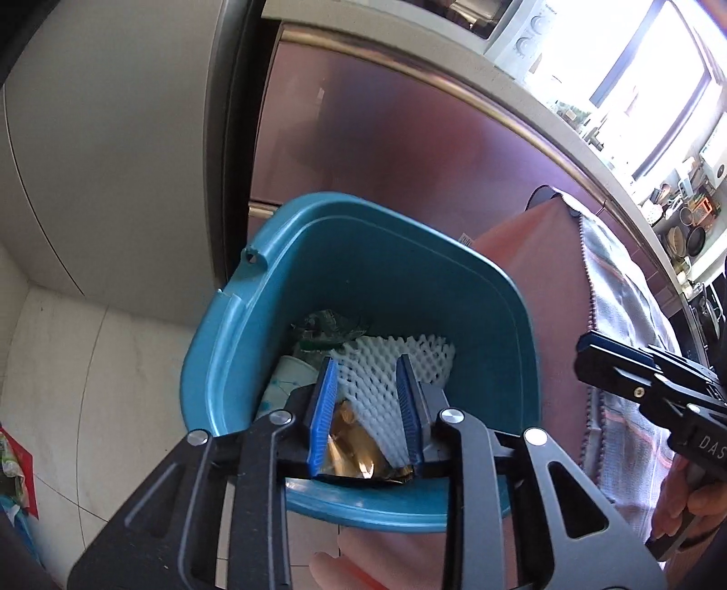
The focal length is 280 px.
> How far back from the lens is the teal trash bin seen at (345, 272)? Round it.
9 in
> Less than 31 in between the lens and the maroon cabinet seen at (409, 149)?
yes
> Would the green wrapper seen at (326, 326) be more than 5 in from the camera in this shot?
yes
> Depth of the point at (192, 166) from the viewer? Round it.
12 in
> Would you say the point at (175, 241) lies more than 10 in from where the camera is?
yes
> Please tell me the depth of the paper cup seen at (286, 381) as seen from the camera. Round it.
9 in
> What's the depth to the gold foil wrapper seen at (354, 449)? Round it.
8 in
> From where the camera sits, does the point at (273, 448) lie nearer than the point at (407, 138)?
yes
